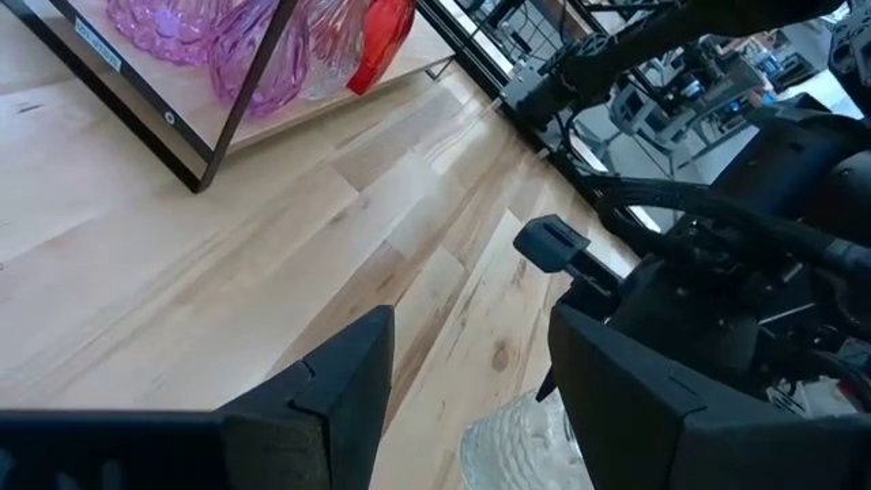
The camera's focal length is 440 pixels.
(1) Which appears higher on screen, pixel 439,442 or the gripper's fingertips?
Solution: The gripper's fingertips.
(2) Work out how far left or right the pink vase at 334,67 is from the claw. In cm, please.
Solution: Left 8.8 centimetres.
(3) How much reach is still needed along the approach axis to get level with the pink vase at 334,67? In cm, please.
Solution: 25.4 centimetres.
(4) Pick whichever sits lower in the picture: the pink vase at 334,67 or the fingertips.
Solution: The fingertips.
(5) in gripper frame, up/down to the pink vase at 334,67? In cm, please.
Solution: Up 7.1 centimetres.
